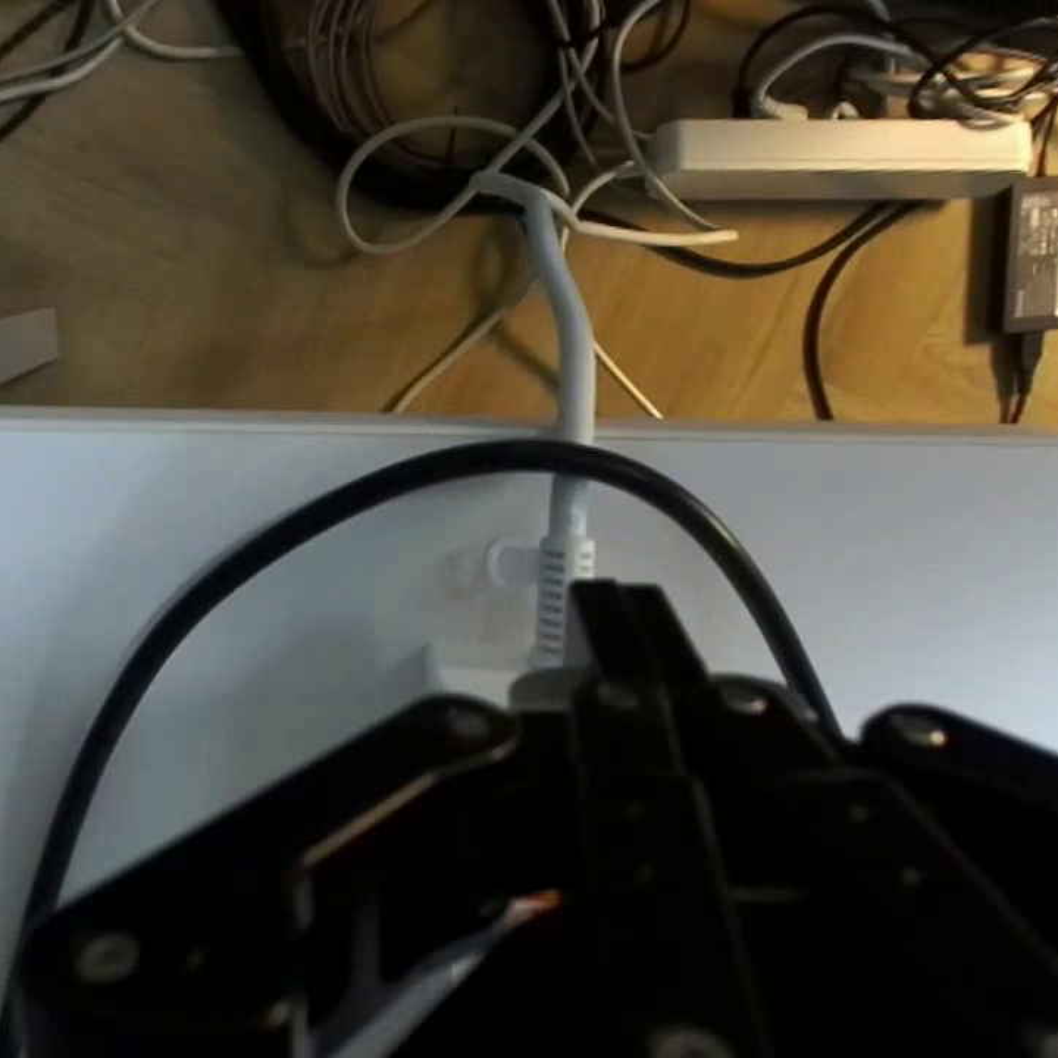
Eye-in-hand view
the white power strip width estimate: 2.6 inches
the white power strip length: 12.7 inches
